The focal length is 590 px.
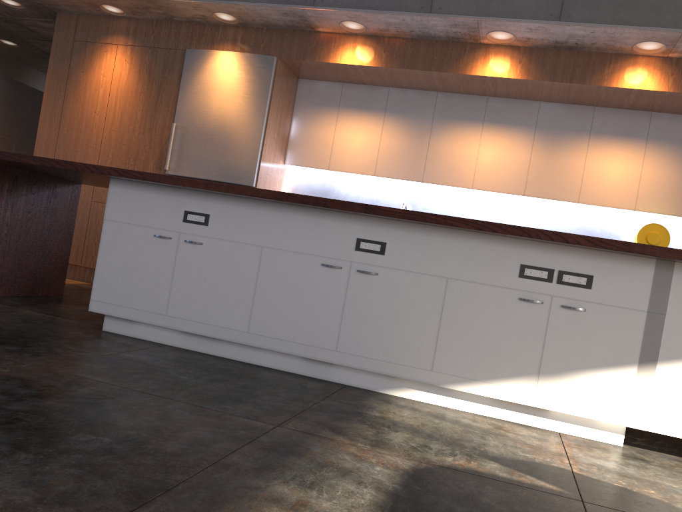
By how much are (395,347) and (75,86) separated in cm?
493

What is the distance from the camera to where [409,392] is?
3095 millimetres

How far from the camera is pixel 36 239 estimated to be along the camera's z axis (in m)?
4.40

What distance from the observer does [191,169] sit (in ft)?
18.6

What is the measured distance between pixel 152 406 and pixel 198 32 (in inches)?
182

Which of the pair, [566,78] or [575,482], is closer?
[575,482]

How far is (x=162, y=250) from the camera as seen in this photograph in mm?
3404

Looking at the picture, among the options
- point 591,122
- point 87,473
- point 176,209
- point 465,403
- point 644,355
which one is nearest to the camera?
point 87,473

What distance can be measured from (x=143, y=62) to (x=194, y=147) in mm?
1095

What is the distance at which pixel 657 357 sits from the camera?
276 cm

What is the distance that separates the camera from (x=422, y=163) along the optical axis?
575cm

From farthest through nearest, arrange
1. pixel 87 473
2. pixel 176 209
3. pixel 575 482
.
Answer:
pixel 176 209 → pixel 575 482 → pixel 87 473

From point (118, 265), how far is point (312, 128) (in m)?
3.07

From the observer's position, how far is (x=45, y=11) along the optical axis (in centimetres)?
620

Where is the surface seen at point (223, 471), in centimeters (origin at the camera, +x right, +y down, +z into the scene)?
(-41, 58, 169)

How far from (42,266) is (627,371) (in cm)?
411

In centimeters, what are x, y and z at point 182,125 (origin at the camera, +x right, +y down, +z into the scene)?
(-178, -139, 572)

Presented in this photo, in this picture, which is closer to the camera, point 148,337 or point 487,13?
point 148,337

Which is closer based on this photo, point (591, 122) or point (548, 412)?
point (548, 412)

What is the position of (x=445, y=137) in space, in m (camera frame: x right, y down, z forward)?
(0.77, -1.28, 5.71)

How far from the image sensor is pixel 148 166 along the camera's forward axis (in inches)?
230

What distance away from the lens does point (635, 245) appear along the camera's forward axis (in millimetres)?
2694

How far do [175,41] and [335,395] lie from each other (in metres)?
4.46
